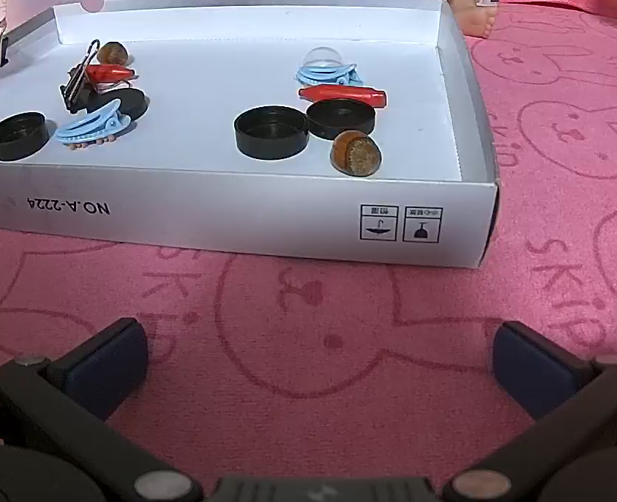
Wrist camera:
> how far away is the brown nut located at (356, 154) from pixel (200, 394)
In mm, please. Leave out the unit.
115
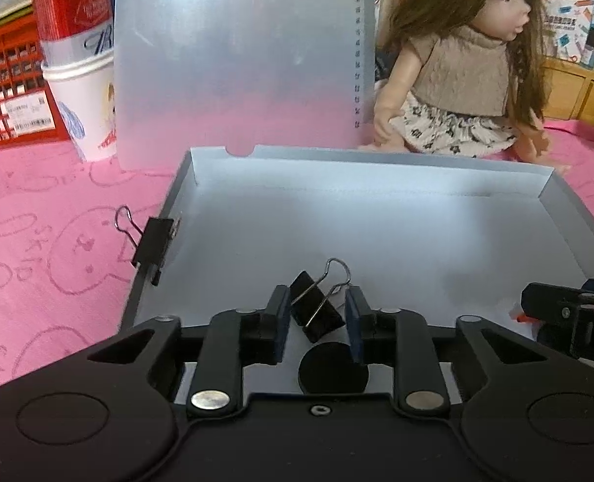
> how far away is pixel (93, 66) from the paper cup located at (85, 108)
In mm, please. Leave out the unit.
38
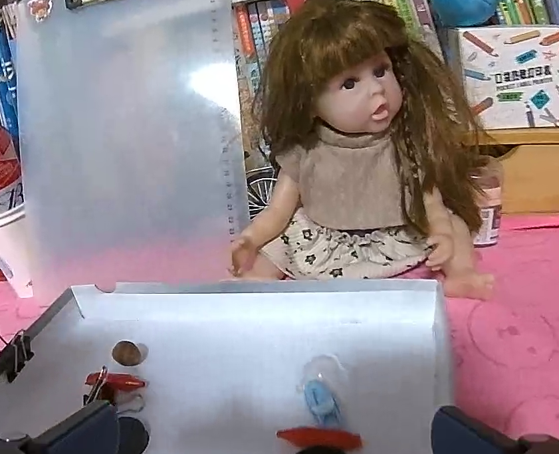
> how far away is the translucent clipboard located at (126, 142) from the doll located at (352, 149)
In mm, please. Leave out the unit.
208
